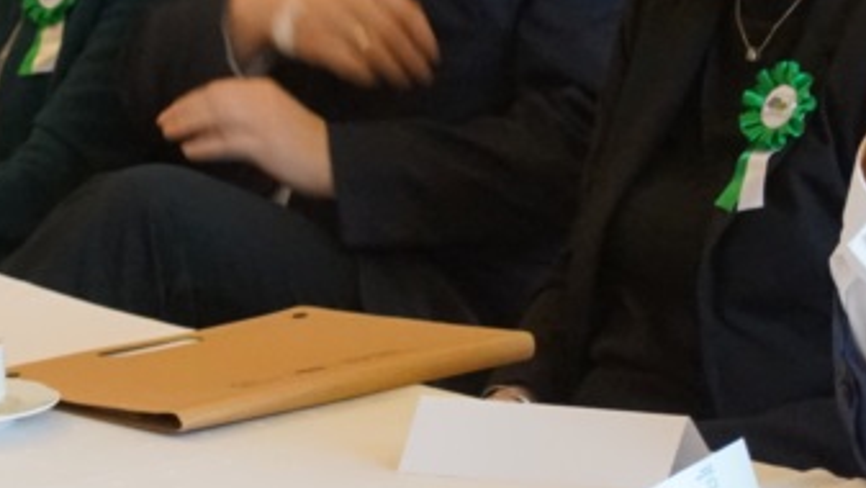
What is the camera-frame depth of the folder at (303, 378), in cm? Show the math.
Opposite edges: (13, 371), (532, 342)
Actual size across the line of sight ≈ 39.4 cm
Size in the image = √((532 - 13)² + (371 - 342)²) = 520 px
Focal length ≈ 5340 px
Distance = focal length · actual size / size in the image = 5340 · 39.4 / 520 = 404.6 cm
